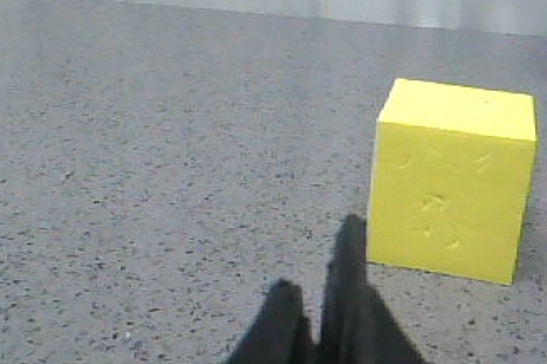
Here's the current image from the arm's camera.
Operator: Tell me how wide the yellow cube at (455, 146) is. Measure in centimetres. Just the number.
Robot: 5.9
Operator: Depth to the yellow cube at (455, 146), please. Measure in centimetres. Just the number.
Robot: 31.0
